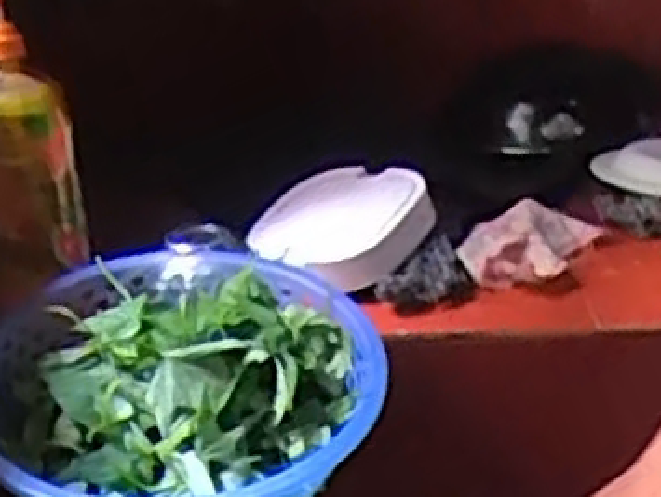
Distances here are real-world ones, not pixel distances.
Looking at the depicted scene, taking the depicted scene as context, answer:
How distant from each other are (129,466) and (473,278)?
1.287 feet

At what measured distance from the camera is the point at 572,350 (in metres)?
1.031

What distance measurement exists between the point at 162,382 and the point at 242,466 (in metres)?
0.082

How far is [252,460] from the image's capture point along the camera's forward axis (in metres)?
0.823

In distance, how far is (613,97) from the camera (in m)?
1.844

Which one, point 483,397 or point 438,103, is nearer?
point 483,397

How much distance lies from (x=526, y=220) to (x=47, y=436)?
53.7cm

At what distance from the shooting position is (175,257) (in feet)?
3.302

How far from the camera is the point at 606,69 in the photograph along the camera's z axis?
1.806 m

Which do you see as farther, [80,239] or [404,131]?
[404,131]

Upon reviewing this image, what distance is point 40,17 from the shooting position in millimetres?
1284

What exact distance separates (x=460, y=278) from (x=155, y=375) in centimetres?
34.2

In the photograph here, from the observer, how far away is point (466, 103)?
171.3 centimetres

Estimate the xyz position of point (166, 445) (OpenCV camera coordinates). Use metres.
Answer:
(-0.114, 0.138, 0.824)

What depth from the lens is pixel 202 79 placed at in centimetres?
160.6

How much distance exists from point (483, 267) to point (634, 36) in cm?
87.2

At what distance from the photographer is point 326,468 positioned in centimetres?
80.4

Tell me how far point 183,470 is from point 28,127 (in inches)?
13.65

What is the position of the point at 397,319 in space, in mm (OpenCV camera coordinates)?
(60, 63, 1037)

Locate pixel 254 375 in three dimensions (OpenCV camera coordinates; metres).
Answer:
(-0.054, 0.091, 0.844)

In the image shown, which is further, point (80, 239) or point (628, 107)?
point (628, 107)
